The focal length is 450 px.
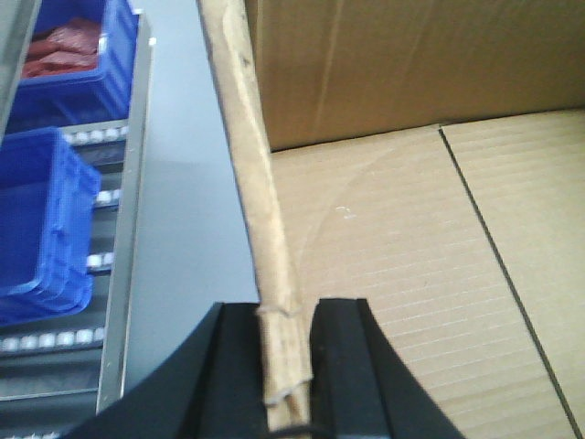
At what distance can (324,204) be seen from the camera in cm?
31.8

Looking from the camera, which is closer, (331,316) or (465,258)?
(331,316)

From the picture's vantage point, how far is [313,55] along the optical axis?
253mm

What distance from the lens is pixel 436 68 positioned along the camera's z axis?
11.24 inches

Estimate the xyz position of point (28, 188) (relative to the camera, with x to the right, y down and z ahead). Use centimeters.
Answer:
(-57.5, -2.4, 103.5)

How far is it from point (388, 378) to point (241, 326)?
33mm

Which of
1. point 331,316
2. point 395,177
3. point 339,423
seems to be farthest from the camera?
point 395,177

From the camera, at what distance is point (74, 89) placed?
1029 mm

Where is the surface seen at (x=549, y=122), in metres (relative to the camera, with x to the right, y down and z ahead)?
(0.212, -0.061, 0.360)

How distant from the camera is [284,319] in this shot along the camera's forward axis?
0.093 meters

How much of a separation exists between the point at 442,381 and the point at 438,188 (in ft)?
0.428

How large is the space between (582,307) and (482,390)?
0.088 m

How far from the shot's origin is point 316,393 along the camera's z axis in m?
0.086

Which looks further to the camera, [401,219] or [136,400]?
[401,219]

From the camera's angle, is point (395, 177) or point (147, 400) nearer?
point (147, 400)

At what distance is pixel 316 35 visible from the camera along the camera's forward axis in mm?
240

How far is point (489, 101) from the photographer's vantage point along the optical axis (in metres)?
0.333

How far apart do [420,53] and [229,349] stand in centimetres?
23.4

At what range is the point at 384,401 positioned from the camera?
0.074 meters

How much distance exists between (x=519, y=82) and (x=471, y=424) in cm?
22.6

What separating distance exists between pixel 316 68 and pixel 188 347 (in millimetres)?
208

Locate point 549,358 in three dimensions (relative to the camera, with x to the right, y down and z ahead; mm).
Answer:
(164, 97, 278)

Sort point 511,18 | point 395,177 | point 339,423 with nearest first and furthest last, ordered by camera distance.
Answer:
1. point 339,423
2. point 511,18
3. point 395,177
